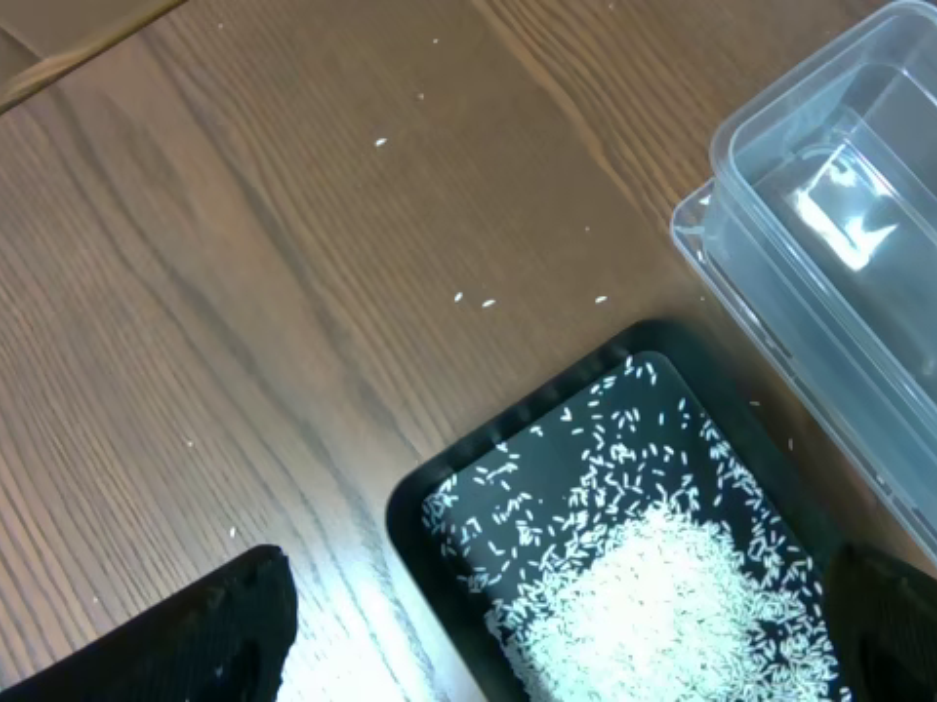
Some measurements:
1. What's the horizontal offset of the black tray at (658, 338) from the tool tip in this view?
A) 62 millimetres to the left B) 62 millimetres to the right
B
2. How far does the TCP still need to travel forward to reach the level of the black tray?
A) 268 millimetres B) 991 millimetres C) 515 millimetres D) 1906 millimetres
A
